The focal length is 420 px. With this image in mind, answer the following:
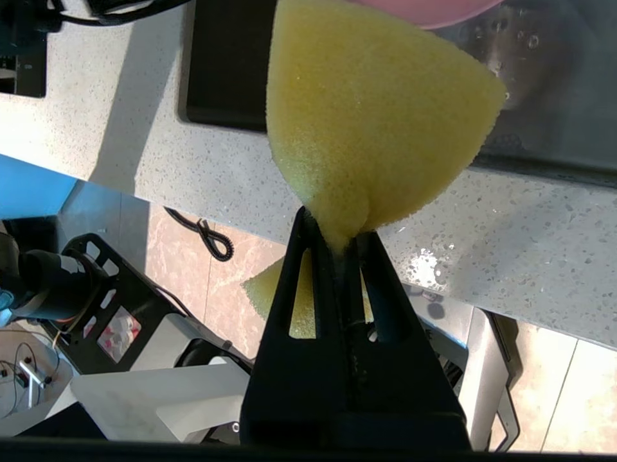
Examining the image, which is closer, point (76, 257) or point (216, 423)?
point (216, 423)

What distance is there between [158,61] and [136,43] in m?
0.045

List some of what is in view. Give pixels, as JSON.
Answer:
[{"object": "yellow sponge", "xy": [374, 122]}]

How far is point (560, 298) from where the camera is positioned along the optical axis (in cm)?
28.5

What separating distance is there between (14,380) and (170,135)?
3.091 meters

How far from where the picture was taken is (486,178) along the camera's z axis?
29.8cm

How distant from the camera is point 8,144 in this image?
26.13 inches

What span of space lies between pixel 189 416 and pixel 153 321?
0.203 meters

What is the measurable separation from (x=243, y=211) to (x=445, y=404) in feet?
1.188

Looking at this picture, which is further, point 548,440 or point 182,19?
point 548,440

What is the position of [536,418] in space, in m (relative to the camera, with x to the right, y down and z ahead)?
(0.586, 0.482, 1.077)

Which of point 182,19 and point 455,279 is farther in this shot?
point 182,19

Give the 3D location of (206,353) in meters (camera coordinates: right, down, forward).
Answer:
(-0.123, 0.148, 0.491)

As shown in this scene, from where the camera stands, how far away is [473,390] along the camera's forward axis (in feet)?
2.984

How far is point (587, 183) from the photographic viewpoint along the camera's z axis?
0.283m

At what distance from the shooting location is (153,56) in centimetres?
46.6

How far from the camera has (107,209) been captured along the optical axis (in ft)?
6.553

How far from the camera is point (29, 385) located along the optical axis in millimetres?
2595
